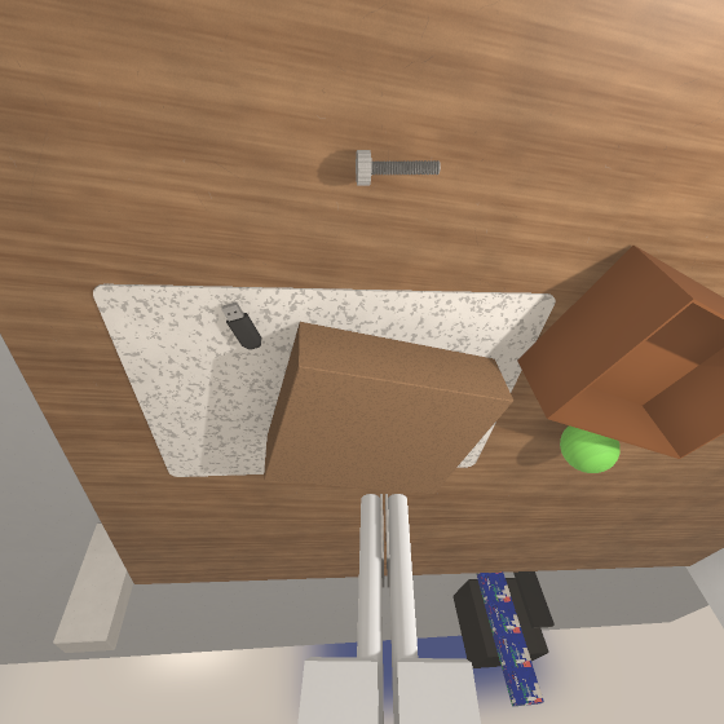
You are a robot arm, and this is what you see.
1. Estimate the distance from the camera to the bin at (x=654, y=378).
16.4in
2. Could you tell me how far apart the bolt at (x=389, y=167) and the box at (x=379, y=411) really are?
7.1in
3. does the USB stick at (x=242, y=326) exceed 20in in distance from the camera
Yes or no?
No
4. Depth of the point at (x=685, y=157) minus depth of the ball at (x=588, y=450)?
-6.2in
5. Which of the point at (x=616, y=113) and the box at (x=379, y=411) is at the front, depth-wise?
The point at (x=616, y=113)
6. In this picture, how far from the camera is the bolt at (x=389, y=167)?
9.6in
